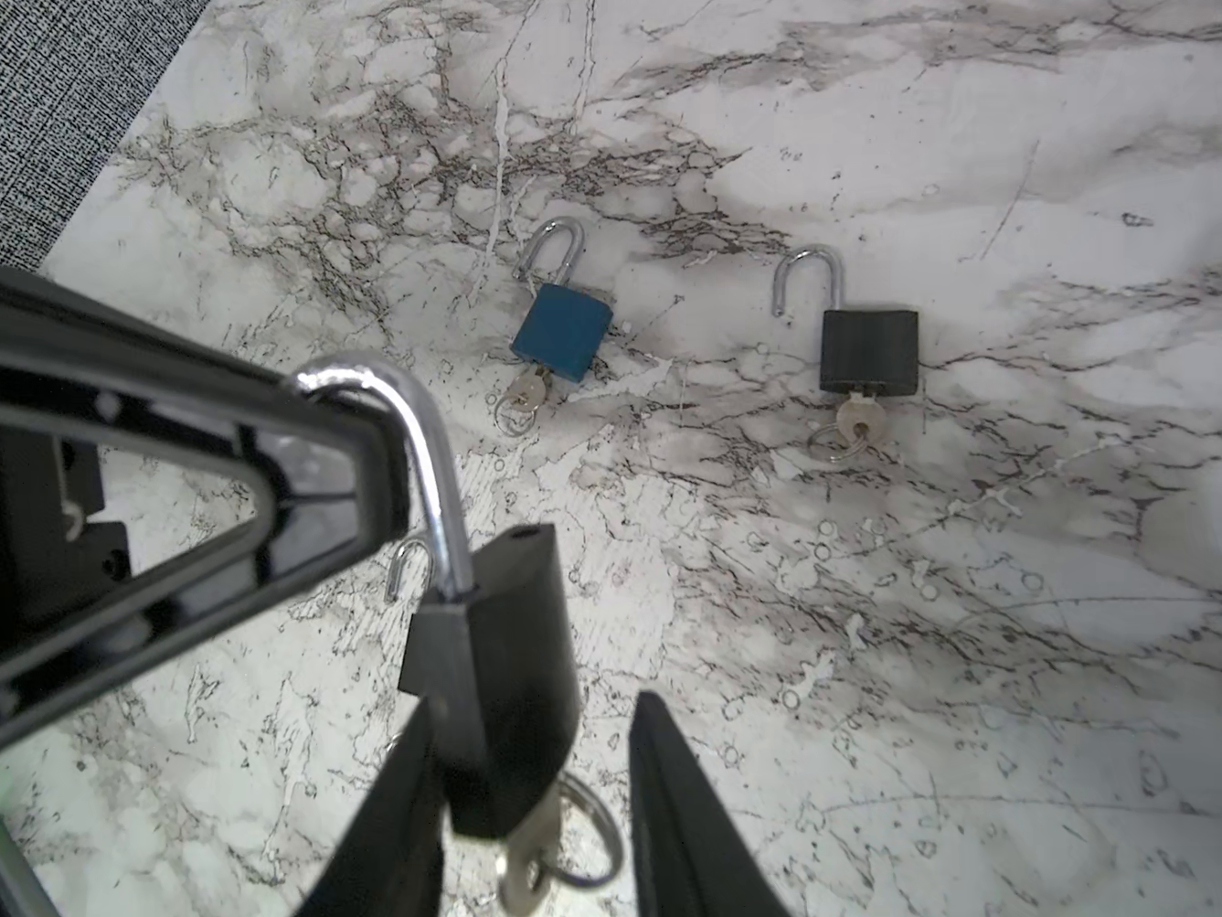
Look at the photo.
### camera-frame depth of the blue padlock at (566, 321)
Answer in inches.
Roughly 11 inches.

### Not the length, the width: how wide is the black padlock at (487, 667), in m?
Roughly 0.02 metres.

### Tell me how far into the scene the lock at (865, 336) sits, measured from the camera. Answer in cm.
Roughly 23 centimetres.

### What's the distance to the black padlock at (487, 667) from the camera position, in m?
Roughly 0.08 metres.

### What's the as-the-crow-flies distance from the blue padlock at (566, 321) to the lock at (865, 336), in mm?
Roughly 120 millimetres.

